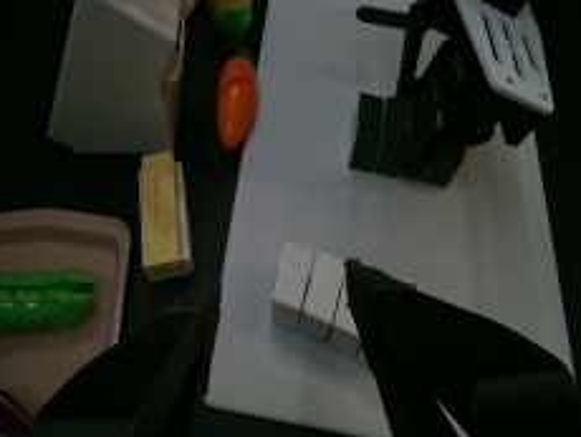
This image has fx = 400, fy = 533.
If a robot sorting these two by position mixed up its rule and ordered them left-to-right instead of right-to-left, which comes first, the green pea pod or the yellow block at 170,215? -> the green pea pod
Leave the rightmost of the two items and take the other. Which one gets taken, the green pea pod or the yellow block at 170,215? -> the green pea pod
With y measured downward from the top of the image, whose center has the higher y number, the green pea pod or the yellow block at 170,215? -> the green pea pod
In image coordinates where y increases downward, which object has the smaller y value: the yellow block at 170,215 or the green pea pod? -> the yellow block
